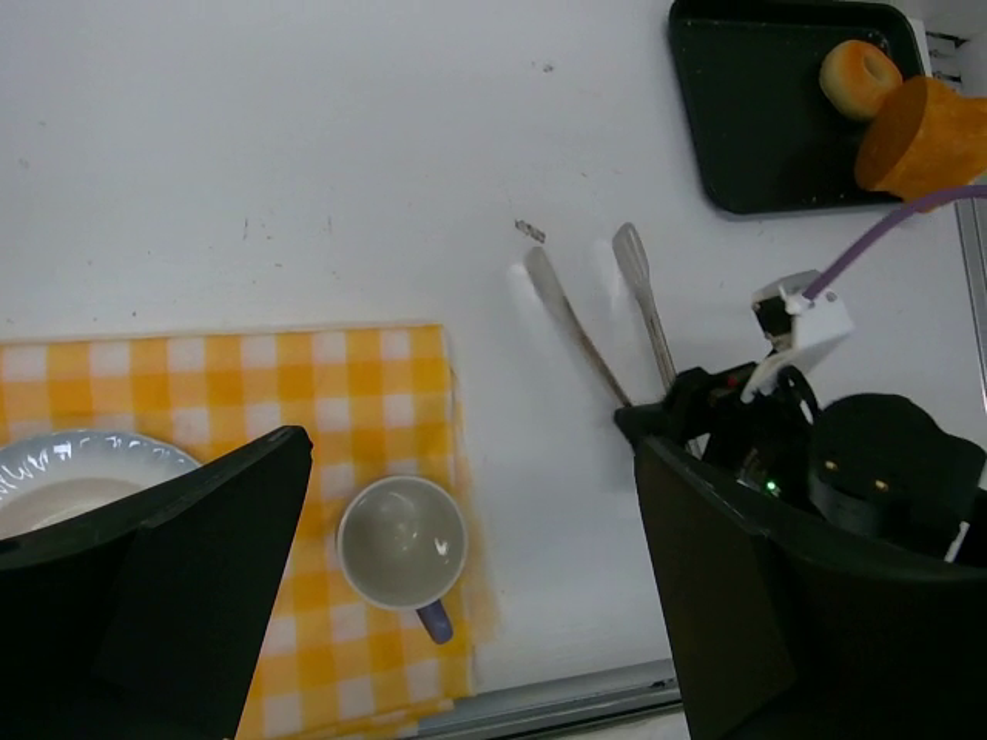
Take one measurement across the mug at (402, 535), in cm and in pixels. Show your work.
Physical size ≈ 8.1 cm
Edges: (390, 609), (412, 476)
Apparent size = √((412 − 390)² + (609 − 476)²) = 135 px
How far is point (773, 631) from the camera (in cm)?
7.9
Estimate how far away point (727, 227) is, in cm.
60.9
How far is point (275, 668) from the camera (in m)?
0.42
